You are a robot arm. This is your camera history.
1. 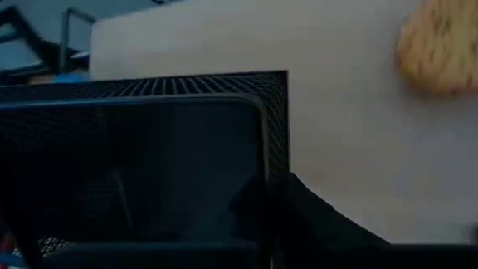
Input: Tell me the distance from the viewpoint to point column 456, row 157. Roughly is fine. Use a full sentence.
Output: Seen from the camera, point column 456, row 157 lies at a depth of 23cm.
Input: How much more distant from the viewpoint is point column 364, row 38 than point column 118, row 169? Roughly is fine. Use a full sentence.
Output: The distance from the camera to point column 364, row 38 exceeds that to point column 118, row 169 by 8cm.
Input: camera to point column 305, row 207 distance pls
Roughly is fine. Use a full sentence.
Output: Point column 305, row 207 is at a depth of 7cm.
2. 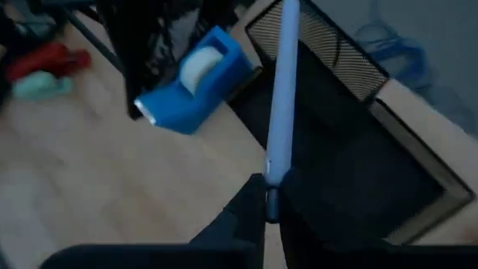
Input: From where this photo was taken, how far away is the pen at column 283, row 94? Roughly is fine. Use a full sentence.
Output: From where the picture was taken, the pen at column 283, row 94 is about 12cm away.
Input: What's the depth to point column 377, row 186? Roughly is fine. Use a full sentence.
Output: In this image, the depth of point column 377, row 186 is roughly 25cm.
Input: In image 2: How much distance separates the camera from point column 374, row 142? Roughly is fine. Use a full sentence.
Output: Along the camera's viewing axis, point column 374, row 142 is 26cm out.
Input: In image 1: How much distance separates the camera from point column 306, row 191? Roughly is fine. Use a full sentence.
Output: The z-distance from the camera to point column 306, row 191 is 8cm.
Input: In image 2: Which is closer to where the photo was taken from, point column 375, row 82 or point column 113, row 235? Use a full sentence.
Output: Out of point column 375, row 82 and point column 113, row 235, closest to the camera is point column 375, row 82.
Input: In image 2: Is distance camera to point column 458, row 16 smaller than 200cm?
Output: Yes
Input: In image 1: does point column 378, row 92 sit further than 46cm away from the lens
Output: No
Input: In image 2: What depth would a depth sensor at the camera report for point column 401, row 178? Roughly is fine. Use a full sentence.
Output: As far as I can tell, point column 401, row 178 is 25cm from the camera.
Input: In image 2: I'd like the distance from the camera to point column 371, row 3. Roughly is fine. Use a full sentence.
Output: The image puts point column 371, row 3 at a depth of 111cm.
